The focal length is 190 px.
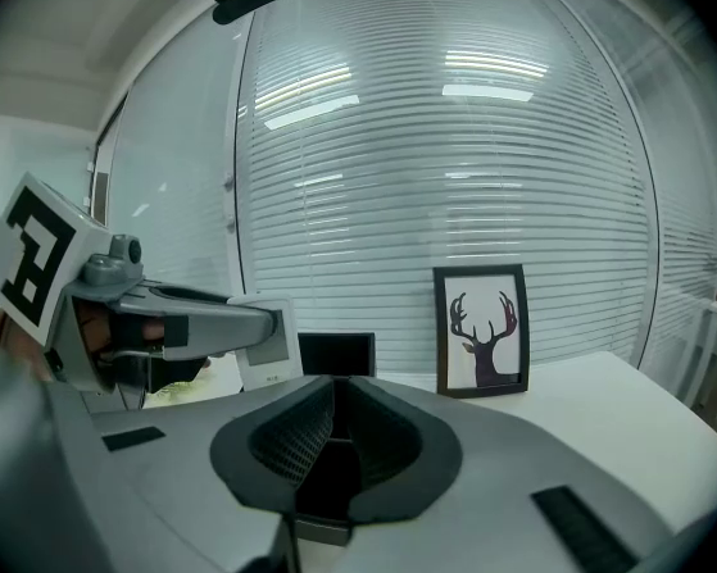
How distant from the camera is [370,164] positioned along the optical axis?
1.043 feet

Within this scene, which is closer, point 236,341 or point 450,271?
point 236,341

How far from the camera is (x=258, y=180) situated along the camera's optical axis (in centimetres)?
35.6

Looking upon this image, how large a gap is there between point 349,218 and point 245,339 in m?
0.286

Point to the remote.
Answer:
(266,344)

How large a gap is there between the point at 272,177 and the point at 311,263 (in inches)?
8.04

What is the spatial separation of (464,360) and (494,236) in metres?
0.219

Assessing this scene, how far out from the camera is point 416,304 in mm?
351

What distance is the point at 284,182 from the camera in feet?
1.145

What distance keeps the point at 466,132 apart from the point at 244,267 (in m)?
0.524

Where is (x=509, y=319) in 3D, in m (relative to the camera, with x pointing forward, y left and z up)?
(0.279, -0.251, -0.055)

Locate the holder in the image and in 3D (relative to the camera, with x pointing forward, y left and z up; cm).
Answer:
[336,353], at (24.4, 2.8, -8.7)

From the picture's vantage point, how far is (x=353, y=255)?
35.5 centimetres

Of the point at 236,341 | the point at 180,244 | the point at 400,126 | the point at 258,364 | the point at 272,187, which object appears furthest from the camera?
the point at 180,244

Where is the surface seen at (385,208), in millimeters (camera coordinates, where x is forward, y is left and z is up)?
(329, -49, 138)

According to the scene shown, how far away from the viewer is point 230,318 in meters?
0.104

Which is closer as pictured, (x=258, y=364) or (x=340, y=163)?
(x=258, y=364)

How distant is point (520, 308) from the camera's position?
0.910ft

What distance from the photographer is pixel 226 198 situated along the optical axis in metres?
0.353
